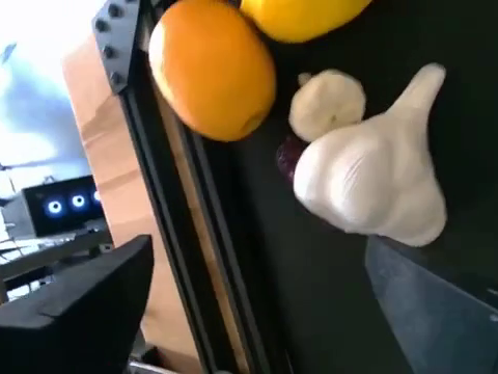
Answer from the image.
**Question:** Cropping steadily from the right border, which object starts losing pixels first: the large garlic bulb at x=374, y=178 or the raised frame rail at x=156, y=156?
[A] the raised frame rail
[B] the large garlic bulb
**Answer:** [B] the large garlic bulb

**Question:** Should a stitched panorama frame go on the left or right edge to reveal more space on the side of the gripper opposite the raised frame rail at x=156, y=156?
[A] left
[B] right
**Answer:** [B] right

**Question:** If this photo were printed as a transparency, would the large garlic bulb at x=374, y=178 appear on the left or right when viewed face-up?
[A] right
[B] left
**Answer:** [A] right

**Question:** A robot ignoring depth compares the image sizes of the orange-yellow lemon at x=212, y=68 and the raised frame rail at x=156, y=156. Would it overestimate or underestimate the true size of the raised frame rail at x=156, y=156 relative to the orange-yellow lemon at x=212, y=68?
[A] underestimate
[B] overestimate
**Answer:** [A] underestimate

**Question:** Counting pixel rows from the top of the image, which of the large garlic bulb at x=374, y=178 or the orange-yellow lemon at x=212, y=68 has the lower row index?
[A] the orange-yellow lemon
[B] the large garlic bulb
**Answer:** [A] the orange-yellow lemon

